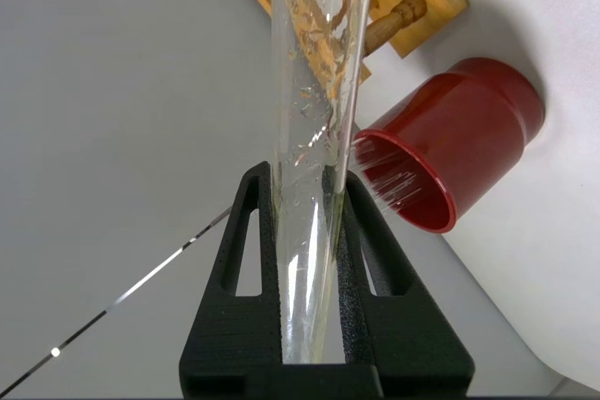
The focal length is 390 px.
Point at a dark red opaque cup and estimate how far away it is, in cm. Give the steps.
Location: (462, 125)
Opposite edges: (409, 94), (497, 181)
Apparent size = √((497 − 409)² + (181 − 94)²) = 124 px
Actual size ≈ 7.3 cm
Distance from the camera = focal length × actual size / apparent size = 390 × 7.3 / 124 = 23.0 cm
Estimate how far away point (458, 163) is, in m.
0.210
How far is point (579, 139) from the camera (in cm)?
22.7
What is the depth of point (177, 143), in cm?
41.1
